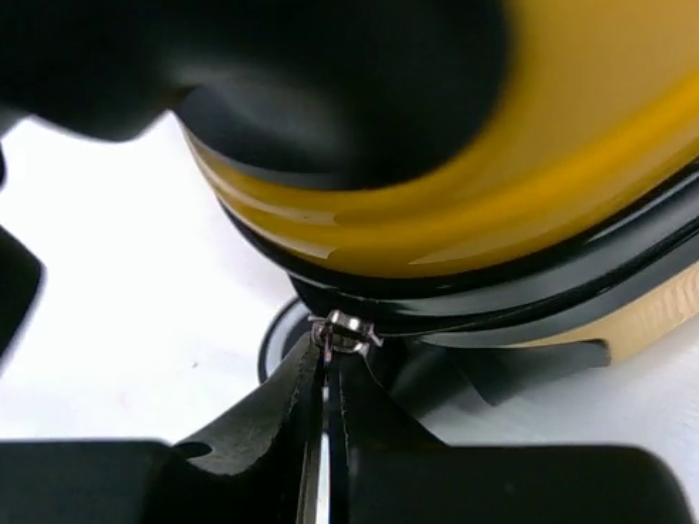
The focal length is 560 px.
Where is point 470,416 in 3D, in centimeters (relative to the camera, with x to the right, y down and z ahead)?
(4.7, 6.1, 21.6)

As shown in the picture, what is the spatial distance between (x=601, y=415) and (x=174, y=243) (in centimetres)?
24.9

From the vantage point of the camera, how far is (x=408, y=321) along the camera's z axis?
5.44 inches

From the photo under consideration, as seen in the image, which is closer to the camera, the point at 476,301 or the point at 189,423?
the point at 476,301

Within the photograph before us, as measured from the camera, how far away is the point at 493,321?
0.451 ft

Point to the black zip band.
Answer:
(571,306)

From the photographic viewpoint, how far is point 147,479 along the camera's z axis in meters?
0.030

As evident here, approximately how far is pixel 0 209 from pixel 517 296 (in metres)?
0.453

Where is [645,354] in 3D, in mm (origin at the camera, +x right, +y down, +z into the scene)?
(106, 33, 198)

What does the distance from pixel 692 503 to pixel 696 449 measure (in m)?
0.017

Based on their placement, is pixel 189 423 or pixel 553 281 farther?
pixel 189 423

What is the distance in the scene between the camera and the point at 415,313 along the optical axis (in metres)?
0.135

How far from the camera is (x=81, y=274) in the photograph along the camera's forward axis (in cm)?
36.4

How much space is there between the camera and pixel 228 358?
282mm

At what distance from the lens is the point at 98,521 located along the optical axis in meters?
0.029

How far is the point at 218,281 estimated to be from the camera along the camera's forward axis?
0.306 m

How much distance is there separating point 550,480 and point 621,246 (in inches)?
4.24

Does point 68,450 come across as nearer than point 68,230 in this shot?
Yes
